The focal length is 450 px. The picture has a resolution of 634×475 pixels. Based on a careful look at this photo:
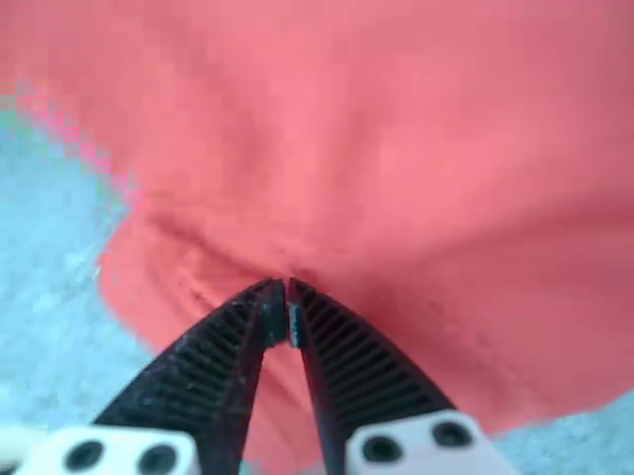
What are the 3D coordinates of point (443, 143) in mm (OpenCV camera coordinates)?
(35, -24, 121)

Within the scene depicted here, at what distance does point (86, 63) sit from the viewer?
0.113 metres

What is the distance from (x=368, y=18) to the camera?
0.359 feet

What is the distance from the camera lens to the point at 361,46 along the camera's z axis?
0.113 metres

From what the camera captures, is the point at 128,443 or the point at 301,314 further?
the point at 301,314

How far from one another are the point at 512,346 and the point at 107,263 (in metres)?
0.126

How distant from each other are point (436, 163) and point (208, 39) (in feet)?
0.220

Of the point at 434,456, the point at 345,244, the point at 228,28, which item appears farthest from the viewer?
the point at 345,244

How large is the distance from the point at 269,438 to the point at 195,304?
6.0 centimetres

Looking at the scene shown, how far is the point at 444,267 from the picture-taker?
134 millimetres

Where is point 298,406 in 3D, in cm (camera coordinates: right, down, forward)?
(-0.4, 5.9, 15.3)

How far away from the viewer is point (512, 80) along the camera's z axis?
116 mm

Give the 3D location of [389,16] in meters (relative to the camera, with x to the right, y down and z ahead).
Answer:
(0.019, -0.052, 0.109)

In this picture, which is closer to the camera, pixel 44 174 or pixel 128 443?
pixel 128 443

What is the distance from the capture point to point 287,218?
13.0 centimetres

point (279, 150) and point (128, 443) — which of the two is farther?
point (279, 150)

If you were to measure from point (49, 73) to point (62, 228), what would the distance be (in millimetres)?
42

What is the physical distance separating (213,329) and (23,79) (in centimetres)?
7.9

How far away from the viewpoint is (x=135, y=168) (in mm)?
124

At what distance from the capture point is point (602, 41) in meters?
0.112

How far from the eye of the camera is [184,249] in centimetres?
13.2

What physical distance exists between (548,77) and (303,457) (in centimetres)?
14.4

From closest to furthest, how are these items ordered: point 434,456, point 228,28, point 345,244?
1. point 434,456
2. point 228,28
3. point 345,244
